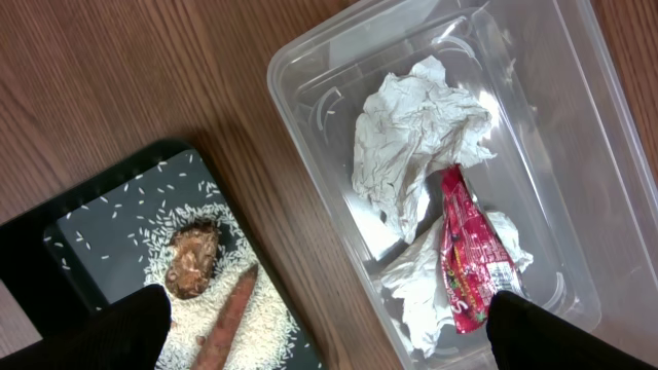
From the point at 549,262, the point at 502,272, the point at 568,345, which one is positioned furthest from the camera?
the point at 549,262

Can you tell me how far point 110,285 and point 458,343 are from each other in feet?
1.088

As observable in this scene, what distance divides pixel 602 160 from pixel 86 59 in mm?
412

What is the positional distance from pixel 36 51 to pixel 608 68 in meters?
0.425

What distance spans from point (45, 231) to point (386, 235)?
11.93 inches

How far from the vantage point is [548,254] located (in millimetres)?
317

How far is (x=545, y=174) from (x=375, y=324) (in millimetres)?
211

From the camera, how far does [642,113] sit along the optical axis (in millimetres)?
305

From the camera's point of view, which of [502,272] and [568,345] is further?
[502,272]

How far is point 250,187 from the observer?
0.983ft

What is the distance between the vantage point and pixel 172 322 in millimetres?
306

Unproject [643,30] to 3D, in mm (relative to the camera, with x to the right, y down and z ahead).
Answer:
(279, -139, 296)

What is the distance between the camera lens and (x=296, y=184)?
0.301 m

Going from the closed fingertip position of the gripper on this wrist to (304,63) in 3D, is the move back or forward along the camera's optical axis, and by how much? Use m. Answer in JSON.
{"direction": "forward", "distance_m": 0.118}

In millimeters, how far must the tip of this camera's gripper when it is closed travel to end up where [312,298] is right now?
232

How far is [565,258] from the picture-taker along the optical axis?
31.6cm

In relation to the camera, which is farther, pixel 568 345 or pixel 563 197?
pixel 563 197

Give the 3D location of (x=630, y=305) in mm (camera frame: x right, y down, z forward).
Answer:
(252, 100, 277)

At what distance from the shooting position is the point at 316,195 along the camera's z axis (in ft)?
0.995

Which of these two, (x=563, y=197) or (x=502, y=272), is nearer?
(x=502, y=272)

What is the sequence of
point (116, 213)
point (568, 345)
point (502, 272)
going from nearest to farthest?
point (568, 345) → point (502, 272) → point (116, 213)

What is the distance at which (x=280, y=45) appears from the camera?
0.937 feet

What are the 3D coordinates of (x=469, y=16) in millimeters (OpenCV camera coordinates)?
(119, -145, 284)

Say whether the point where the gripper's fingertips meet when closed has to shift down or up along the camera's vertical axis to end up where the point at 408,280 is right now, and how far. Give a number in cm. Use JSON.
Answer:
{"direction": "down", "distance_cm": 4.5}

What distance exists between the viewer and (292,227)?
305 mm

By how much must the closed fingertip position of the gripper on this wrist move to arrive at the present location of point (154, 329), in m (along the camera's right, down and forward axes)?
(-0.046, 0.004, -0.007)

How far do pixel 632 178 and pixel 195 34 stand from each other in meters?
0.339
